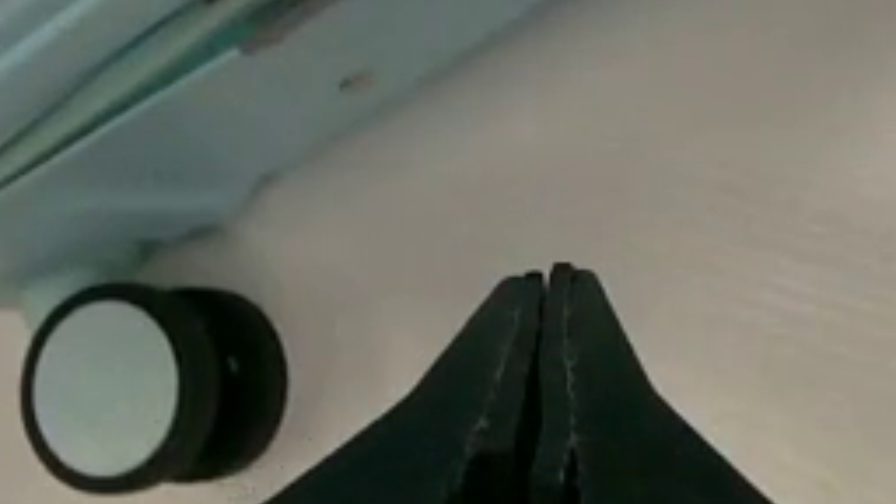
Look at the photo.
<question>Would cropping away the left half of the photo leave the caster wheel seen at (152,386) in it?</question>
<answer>No</answer>
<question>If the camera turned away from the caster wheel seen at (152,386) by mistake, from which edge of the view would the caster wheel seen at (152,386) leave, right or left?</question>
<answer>Left</answer>
